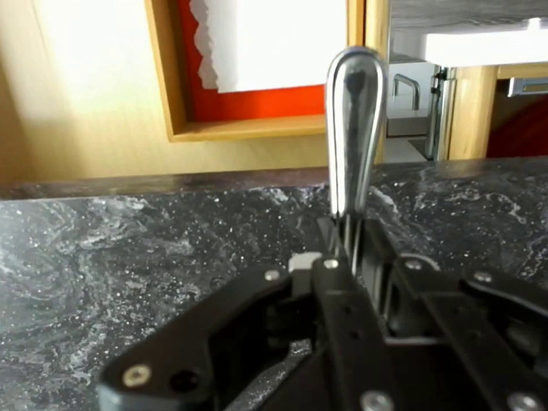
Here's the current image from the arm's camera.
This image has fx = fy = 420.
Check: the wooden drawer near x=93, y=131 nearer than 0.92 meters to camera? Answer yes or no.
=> yes
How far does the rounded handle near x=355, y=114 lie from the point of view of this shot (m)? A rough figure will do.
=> 0.15 meters
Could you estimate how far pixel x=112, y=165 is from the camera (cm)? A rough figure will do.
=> 41 centimeters
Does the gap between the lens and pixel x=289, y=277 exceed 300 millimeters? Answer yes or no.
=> no
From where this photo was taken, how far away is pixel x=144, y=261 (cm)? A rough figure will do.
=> 27 centimeters
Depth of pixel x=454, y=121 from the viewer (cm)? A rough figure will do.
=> 34 centimeters
